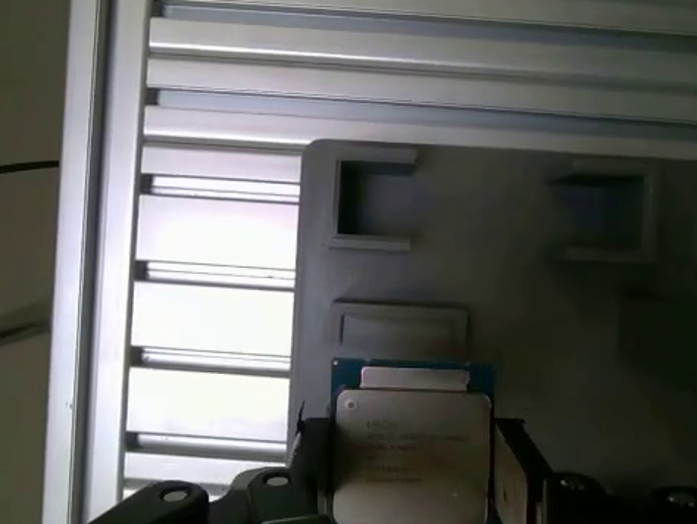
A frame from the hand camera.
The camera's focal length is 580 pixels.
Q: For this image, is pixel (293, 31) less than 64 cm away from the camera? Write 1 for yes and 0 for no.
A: 1
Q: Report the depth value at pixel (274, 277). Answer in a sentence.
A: I'd say 26.6 cm.
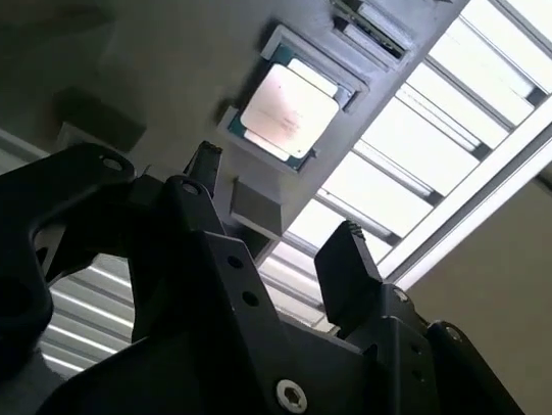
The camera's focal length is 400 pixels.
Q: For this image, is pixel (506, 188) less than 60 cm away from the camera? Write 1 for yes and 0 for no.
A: 1
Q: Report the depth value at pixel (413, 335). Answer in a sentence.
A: I'd say 9.8 cm.
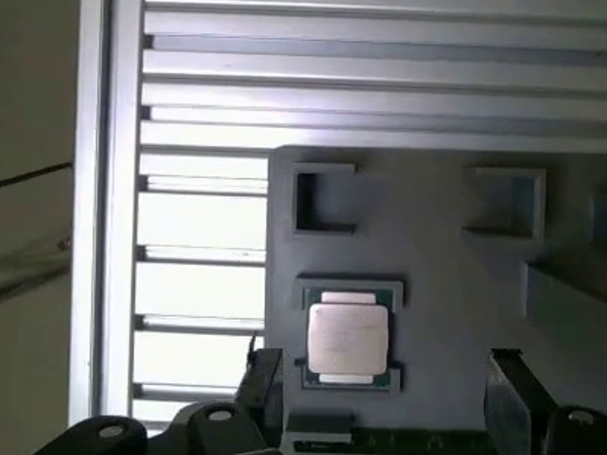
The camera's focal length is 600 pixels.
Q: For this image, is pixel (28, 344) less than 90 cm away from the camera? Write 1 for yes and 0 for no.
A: 0
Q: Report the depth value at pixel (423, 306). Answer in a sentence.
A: I'd say 33.2 cm.
